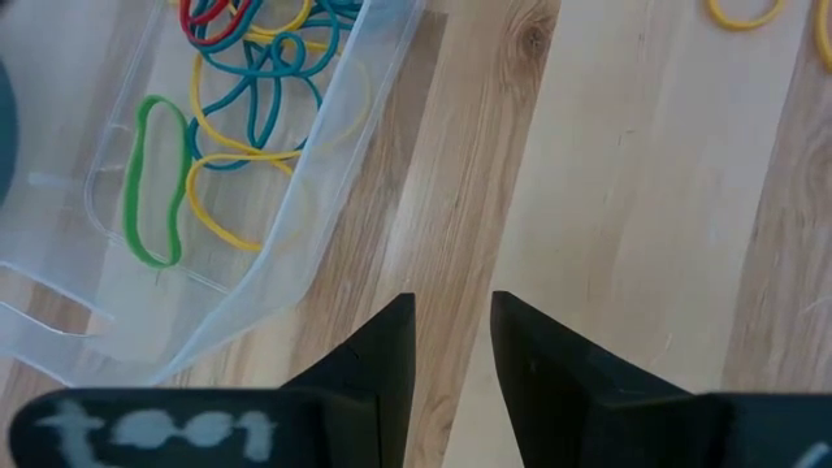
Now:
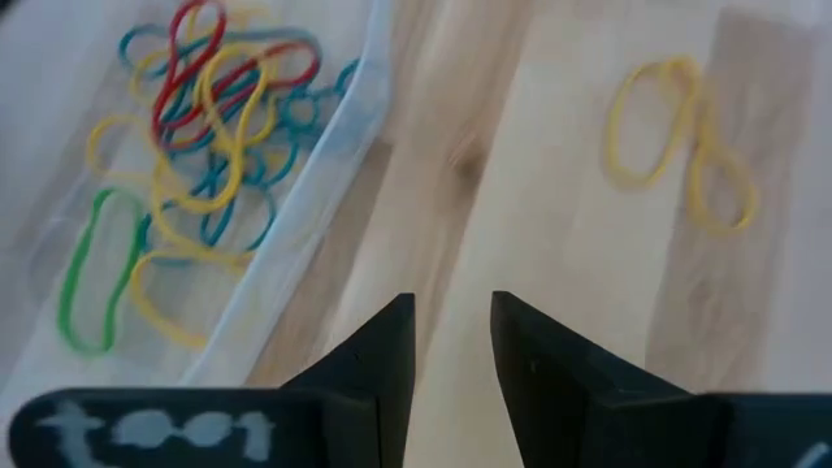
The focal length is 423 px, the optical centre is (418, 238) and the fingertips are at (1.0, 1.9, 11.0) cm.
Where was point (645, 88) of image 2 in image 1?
out of view
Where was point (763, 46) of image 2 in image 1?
out of view
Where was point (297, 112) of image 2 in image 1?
out of view
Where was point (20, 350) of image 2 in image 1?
[98, 266]
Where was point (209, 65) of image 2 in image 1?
out of view
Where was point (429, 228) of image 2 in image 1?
[492, 108]
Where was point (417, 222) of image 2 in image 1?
[479, 104]
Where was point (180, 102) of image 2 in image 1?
out of view
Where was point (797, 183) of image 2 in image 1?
out of view
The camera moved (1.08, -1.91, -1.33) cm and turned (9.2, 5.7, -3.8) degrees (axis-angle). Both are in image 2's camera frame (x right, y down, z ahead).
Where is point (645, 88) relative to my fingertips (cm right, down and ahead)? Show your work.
In image 1: out of view, so can't triangulate
Depth by eye ≈ 20.3 cm
Right of the camera = (x - centre x) × depth / focal length = (645 - 418) × 20.3 / 423 = 10.9 cm
Down from the camera = (y - centre y) × depth / focal length = (88 - 238) × 20.3 / 423 = -7.2 cm
Offset = (right, down, depth) - fingertips = (10.9, -7.2, 20.3) - (1.0, 1.9, 11.0) = (9.9, -9.1, 9.3) cm
Between the fingers? no
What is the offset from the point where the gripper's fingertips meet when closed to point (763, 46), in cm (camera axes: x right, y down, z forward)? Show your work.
In image 1: out of view, so can't triangulate
Depth by eye ≈ 20.5 cm
Right of the camera ≈ 17.0 cm
Down from the camera ≈ -9.5 cm
Offset = (right, down, depth) - fingertips = (17.0, -9.5, 20.5) - (1.0, 1.9, 11.0) = (16.0, -11.4, 9.5) cm
Between the fingers? no
